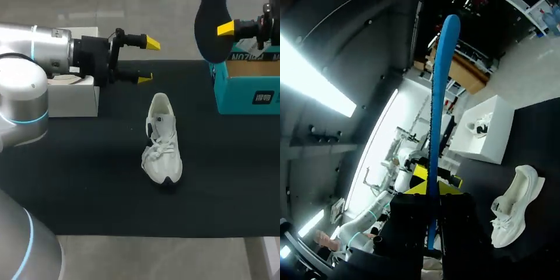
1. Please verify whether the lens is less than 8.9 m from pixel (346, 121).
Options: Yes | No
Yes
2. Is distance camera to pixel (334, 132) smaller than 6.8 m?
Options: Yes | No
Yes
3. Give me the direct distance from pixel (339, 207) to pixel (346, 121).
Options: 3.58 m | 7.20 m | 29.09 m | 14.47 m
3.58 m
